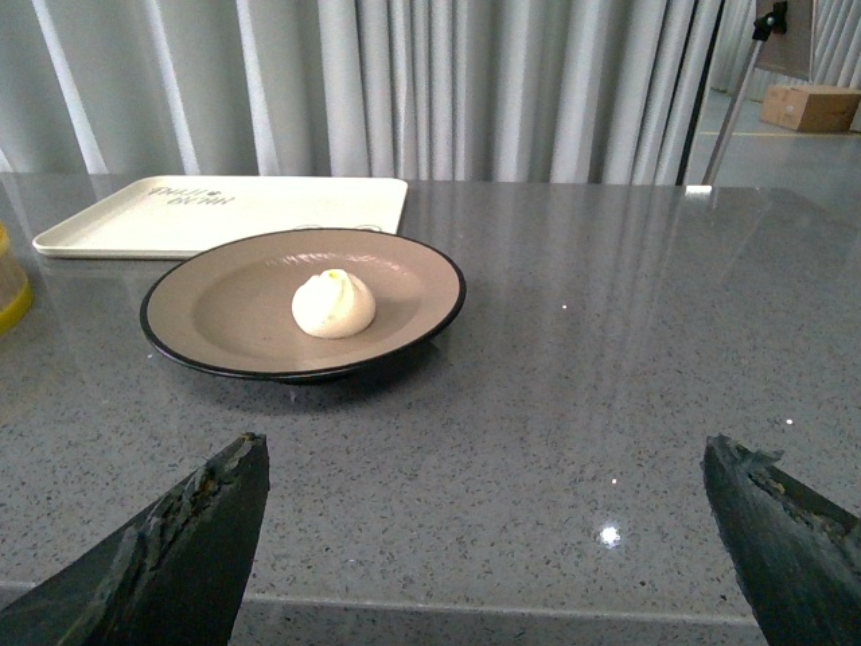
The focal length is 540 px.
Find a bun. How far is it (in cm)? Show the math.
Pixel: (334, 303)
Edge pixels: (292, 304), (376, 304)
Size in the image = 376 - 292 = 84 px
Physical size ≈ 5.7 cm
Distance from the camera = focal length · physical size / size in the image = 540 · 5.7 / 84 = 36.6 cm
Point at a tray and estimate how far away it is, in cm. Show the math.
Pixel: (217, 214)
Edge pixels: (70, 217), (400, 217)
Size in the image = 400 - 70 = 330 px
Physical size ≈ 37.8 cm
Distance from the camera = focal length · physical size / size in the image = 540 · 37.8 / 330 = 61.9 cm
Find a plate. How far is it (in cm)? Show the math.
Pixel: (230, 310)
Edge pixels: (141, 306), (462, 306)
Size in the image = 462 - 141 = 321 px
Physical size ≈ 21.3 cm
Distance from the camera = focal length · physical size / size in the image = 540 · 21.3 / 321 = 35.8 cm
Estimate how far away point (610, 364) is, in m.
0.386
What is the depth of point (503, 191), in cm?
73.9
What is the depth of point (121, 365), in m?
0.381
